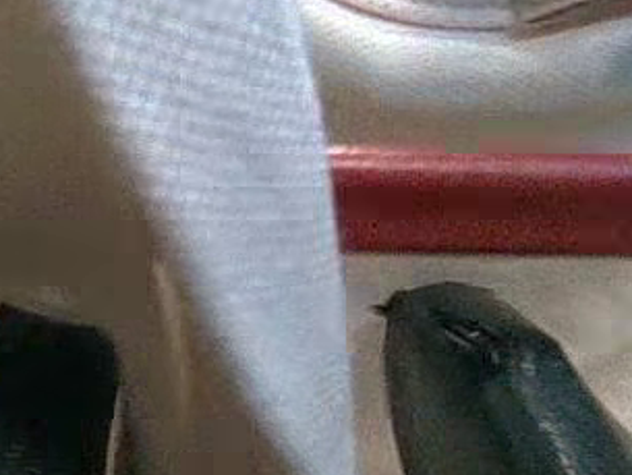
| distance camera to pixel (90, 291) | 6.7 centimeters |
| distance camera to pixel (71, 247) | 6.5 centimeters |
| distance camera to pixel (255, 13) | 5.9 centimeters |
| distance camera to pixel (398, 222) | 8.5 centimeters |
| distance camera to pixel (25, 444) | 6.2 centimeters |
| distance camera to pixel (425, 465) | 8.2 centimeters |
